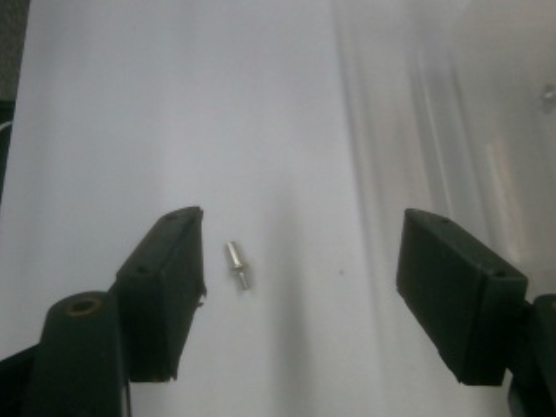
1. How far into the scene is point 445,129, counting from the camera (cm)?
18.9
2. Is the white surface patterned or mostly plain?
Mostly plain
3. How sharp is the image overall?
The image is somewhat soft and grainy, with little fine detail.
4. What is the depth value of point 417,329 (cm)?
16.2
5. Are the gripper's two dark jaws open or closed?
Open
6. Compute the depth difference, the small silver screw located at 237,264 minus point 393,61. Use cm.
-3.8
